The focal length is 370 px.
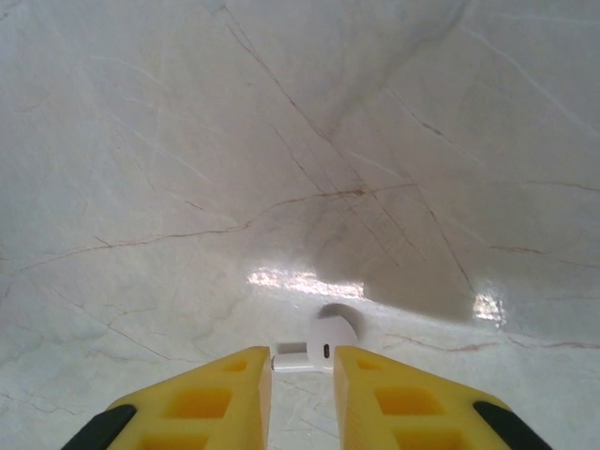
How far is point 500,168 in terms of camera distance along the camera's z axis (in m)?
0.08

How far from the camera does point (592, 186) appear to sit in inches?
3.11

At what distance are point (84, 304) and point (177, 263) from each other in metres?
0.06

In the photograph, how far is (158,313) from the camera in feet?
0.46

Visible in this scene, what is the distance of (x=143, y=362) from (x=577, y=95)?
16.8 cm

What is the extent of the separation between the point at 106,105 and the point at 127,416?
0.09 metres

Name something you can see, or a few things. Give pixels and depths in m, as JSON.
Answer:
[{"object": "small white earbud", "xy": [323, 345], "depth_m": 0.113}]

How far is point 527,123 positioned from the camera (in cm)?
7.9

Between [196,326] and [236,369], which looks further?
[196,326]

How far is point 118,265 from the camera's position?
13.9 centimetres

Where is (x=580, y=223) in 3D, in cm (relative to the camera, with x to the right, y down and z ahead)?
(6.4, -0.1, 8.2)

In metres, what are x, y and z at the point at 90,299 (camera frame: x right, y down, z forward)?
(-0.085, 0.030, 0.152)

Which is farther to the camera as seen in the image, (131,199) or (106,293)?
(106,293)

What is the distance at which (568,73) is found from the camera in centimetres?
7.4

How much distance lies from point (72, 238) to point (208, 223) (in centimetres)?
6.4

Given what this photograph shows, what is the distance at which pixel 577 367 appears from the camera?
0.09 metres

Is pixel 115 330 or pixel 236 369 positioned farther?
pixel 115 330

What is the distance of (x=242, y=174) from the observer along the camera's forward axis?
0.351 ft
